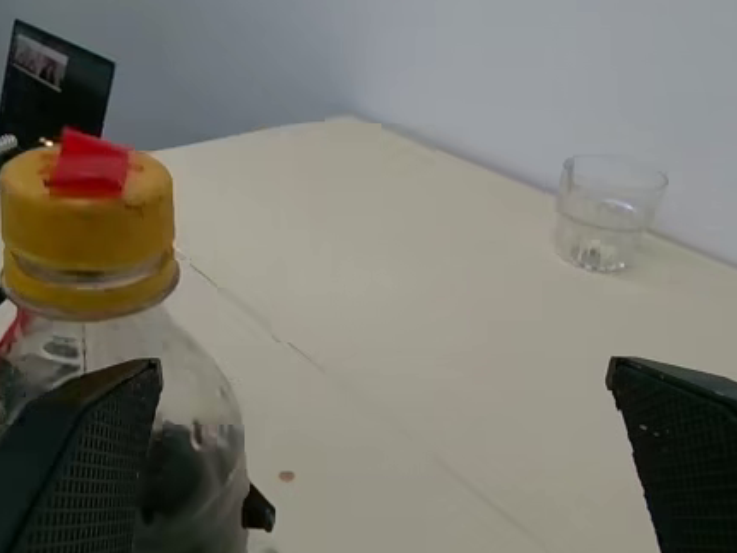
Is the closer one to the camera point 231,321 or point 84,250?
point 84,250

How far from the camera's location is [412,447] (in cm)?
36.4

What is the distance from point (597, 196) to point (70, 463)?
0.550 meters

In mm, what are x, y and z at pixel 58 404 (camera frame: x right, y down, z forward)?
(-36, 15, 75)

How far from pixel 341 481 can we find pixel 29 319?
24.7 centimetres

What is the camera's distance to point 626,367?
0.329 feet

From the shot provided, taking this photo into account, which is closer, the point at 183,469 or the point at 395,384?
the point at 183,469

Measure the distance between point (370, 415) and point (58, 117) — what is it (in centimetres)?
67.3

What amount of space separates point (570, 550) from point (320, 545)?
11.6 centimetres

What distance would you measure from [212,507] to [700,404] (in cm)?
9.4

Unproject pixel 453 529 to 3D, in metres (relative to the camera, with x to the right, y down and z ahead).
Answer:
(0.041, 0.120, 0.317)

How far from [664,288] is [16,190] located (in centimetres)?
53.5

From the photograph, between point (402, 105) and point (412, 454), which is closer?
point (412, 454)

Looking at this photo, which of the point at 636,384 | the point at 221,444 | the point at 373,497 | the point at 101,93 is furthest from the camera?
the point at 101,93

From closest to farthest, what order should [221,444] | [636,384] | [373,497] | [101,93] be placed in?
[636,384]
[221,444]
[373,497]
[101,93]

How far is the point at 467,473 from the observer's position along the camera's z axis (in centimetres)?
35.2

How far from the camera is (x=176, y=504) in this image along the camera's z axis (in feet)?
0.413

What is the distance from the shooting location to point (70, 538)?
0.066m

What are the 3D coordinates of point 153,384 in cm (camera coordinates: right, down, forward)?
(-3.2, 1.6, 9.6)

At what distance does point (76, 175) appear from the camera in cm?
10.4

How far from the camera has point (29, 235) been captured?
0.338 feet

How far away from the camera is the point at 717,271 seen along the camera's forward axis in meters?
0.582

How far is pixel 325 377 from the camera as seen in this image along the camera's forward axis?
411 millimetres
